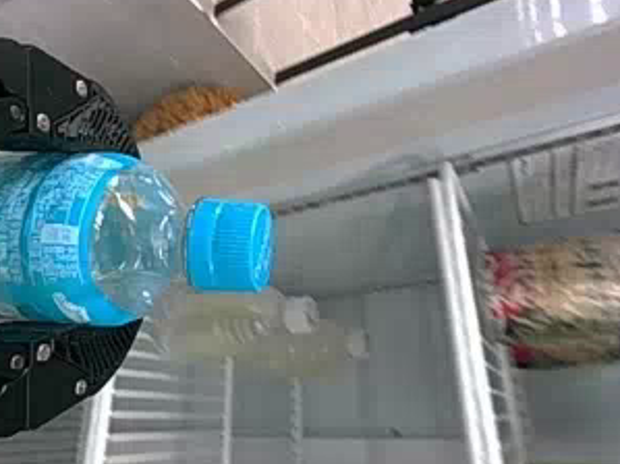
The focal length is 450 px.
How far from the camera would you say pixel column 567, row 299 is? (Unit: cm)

28 centimeters

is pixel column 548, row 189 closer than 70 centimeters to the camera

Yes

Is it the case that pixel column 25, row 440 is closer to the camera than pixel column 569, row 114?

No

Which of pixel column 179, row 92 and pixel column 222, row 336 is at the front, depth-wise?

Pixel column 222, row 336

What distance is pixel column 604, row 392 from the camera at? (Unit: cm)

50 centimeters

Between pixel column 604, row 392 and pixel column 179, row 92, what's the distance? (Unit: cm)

123 centimeters

